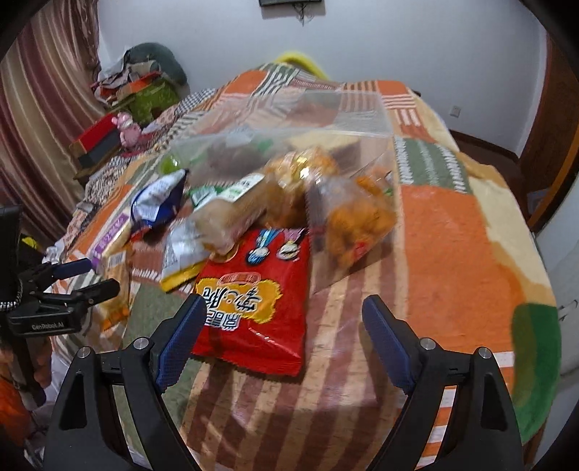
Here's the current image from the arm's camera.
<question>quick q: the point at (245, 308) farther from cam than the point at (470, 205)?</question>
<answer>no</answer>
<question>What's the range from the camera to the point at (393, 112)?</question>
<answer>45.3 cm</answer>
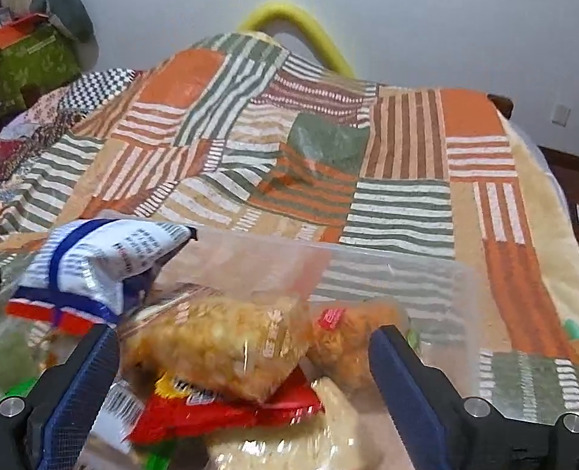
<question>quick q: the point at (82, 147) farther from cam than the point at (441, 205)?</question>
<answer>yes</answer>
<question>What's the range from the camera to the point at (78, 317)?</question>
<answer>16.0 cm</answer>
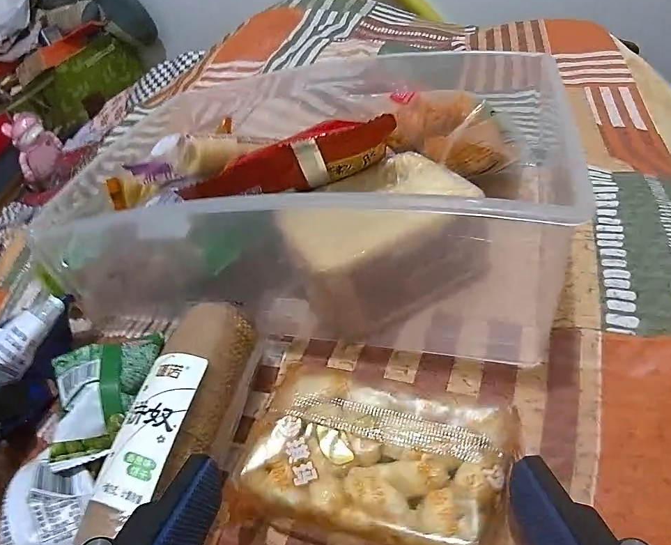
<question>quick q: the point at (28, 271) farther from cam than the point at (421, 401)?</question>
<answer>yes</answer>
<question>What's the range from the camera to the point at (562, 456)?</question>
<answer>11.3 cm</answer>
